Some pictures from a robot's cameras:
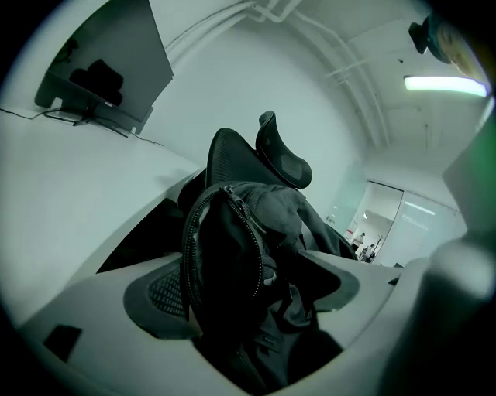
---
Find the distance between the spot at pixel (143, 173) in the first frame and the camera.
It's about 23.5 cm away.
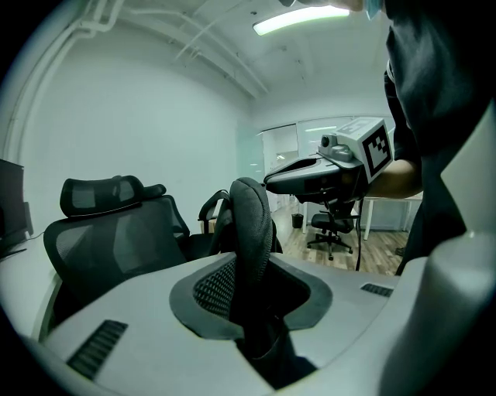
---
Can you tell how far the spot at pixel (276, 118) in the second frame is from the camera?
Somewhere near 263.2 cm.
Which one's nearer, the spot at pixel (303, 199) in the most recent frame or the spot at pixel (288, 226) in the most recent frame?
Looks like the spot at pixel (303, 199) in the most recent frame.
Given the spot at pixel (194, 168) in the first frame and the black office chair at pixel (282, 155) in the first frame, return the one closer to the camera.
Should be the black office chair at pixel (282, 155) in the first frame.
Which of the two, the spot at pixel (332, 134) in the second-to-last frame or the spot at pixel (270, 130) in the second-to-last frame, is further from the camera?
That would be the spot at pixel (332, 134) in the second-to-last frame.
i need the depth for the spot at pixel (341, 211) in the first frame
Around 218.6 cm.
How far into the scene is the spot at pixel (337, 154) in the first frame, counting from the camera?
Its depth is about 181.0 cm.
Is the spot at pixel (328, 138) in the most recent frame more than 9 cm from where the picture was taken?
Yes.
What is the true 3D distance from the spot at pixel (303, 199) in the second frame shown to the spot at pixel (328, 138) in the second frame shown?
I'd say 11.6 cm.
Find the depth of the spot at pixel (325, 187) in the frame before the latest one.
The spot at pixel (325, 187) in the frame before the latest one sits about 188.8 cm away.
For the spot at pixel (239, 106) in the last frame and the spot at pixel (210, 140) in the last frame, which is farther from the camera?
It's the spot at pixel (239, 106) in the last frame.
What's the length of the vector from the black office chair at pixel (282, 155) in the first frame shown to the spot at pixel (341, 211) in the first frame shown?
Around 271.4 cm, point to point.
